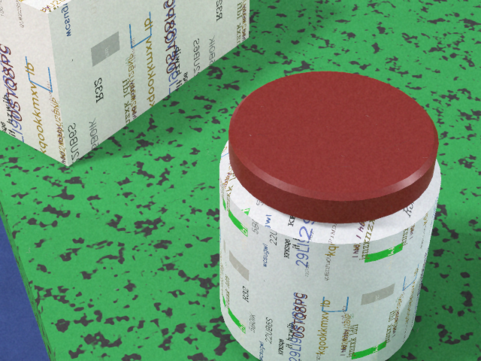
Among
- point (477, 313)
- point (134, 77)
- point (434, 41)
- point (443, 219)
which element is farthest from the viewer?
point (434, 41)

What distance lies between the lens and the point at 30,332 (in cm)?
112.7

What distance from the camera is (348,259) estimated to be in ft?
1.182

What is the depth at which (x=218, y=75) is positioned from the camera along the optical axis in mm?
584

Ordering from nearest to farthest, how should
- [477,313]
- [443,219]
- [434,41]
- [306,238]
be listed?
[306,238] < [477,313] < [443,219] < [434,41]

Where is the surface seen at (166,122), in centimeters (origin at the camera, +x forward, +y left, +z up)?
(54.8, 4.2, 3.3)

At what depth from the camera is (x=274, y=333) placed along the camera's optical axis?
0.395 meters

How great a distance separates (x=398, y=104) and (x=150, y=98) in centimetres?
20.3

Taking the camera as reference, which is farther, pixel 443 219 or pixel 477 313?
pixel 443 219

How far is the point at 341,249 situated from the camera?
356 mm

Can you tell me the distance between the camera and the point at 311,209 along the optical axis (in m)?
0.350

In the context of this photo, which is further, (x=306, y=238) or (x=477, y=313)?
(x=477, y=313)

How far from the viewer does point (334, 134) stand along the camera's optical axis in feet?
1.219

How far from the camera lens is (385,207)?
13.89 inches

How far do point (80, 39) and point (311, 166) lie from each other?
176mm

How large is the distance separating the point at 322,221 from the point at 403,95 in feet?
0.238

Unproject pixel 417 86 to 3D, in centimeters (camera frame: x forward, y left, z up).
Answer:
(57.8, -10.6, 5.6)

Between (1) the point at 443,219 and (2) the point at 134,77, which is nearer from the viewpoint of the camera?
(1) the point at 443,219

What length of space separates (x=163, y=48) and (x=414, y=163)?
0.224 metres

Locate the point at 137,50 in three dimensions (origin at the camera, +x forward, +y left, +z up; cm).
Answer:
(52.5, 5.6, 7.0)

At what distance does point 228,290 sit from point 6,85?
18.4 cm

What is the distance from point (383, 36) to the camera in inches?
24.39

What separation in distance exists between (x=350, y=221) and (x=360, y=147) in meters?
0.031
